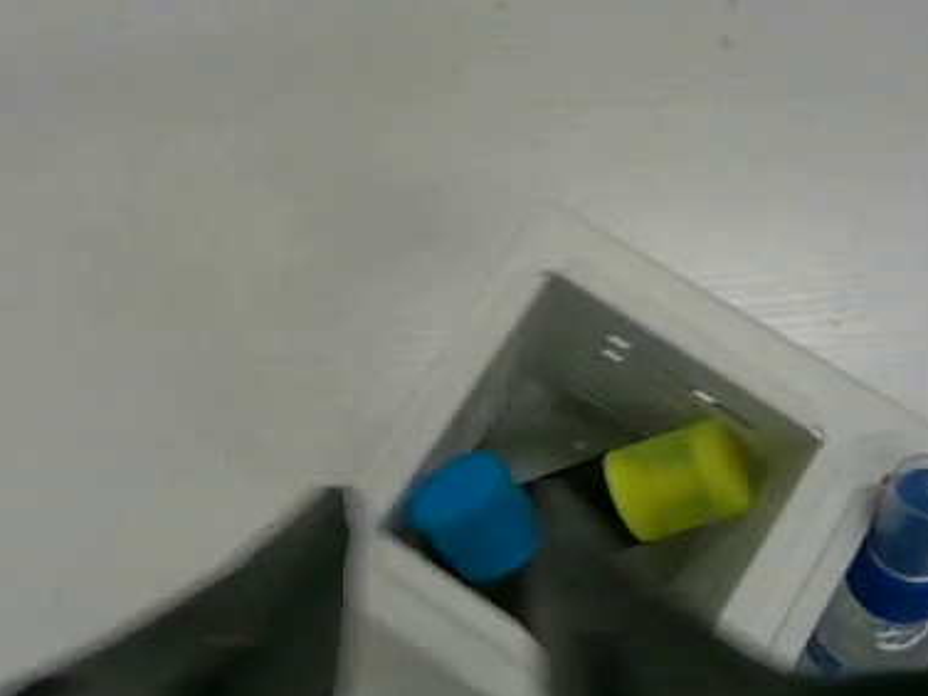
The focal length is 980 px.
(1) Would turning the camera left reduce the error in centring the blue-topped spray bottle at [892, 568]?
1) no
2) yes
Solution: 1) no
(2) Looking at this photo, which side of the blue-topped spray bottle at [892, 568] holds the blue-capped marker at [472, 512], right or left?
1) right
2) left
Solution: 2) left
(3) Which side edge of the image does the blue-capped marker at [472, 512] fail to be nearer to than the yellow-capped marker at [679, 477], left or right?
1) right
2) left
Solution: 1) right
